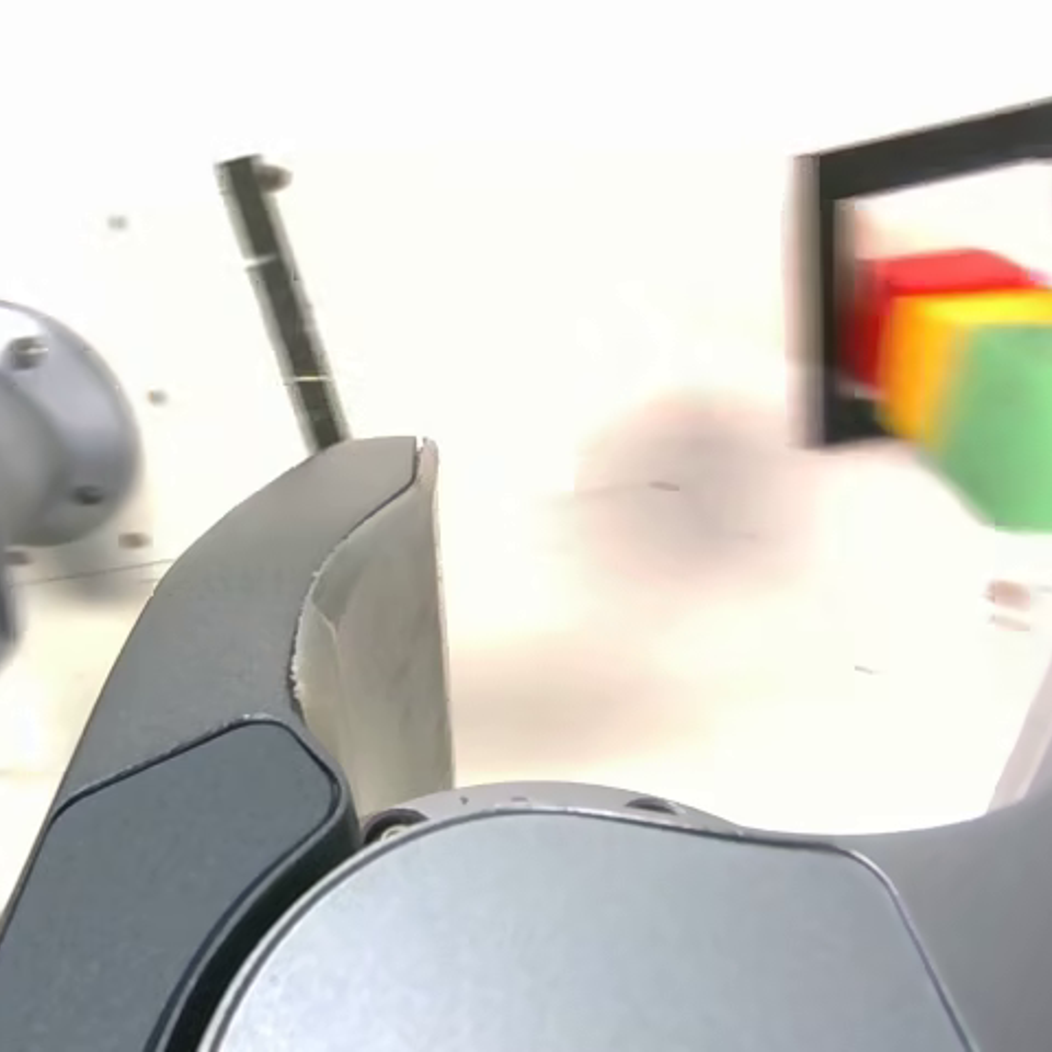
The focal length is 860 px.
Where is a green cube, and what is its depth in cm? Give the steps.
Position in the image: (1035, 415)
Endpoints: (1035, 325), (1035, 531)
Apparent size = 531 − 325 = 206 px
Physical size ≈ 5.2 cm
Depth = focal length × physical size / apparent size = 860 × 5.2 / 206 = 21.7 cm
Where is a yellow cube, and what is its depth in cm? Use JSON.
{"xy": [928, 327], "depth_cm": 24.8}
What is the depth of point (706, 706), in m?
0.386
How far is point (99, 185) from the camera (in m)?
0.305
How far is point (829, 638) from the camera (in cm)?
36.3
